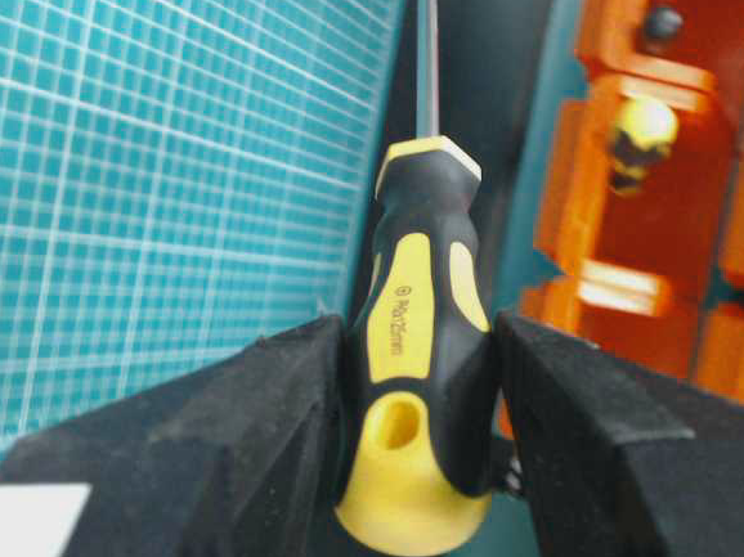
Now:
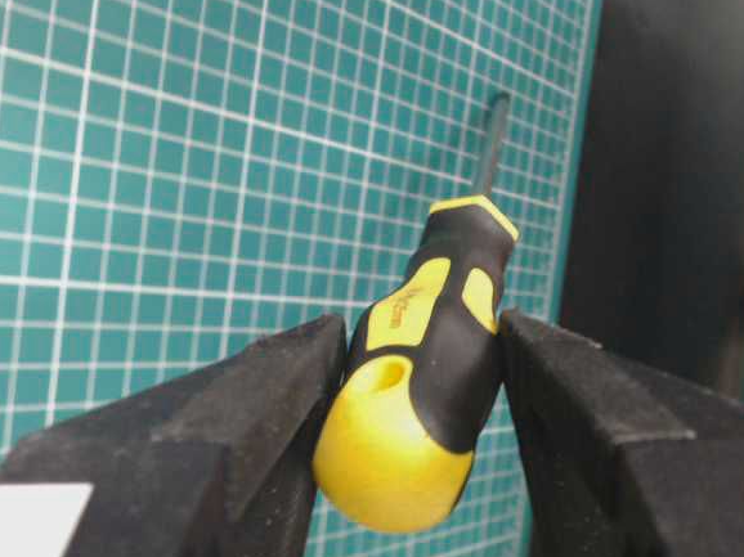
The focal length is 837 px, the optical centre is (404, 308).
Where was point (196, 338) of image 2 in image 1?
[164, 40]
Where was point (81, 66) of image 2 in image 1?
out of view
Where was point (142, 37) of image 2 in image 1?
out of view
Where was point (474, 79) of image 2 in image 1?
out of view
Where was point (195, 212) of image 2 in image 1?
out of view
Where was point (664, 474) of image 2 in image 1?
on the gripper
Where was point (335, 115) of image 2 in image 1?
out of view
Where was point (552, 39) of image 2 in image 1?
out of view
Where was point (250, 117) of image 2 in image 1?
out of view
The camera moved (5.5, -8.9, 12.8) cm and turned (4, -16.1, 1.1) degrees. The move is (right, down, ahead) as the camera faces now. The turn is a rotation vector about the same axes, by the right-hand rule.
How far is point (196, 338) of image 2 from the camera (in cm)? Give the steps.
Same point in image 1: (164, 40)
Lens distortion: small
Without the rotation = (164, 40) rotated by (-4, 16.1, -1.1) degrees = (403, 115)
Parallax in y = 115 - 338 = -223 px
Pixels from centre = 115 - 308 = -193 px
Depth = (focal length · move down - pixels from centre · move ahead) / parallax = (837 · (-8.9) - (-193) · 12.8) / (-223) = (-7449.3 - (-2470.4)) / (-223) = -4978.9 / (-223) = 22.3 cm
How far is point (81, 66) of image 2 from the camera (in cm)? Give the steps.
Same point in image 1: out of view, so can't triangulate
Depth by eye ≈ 18.7 cm
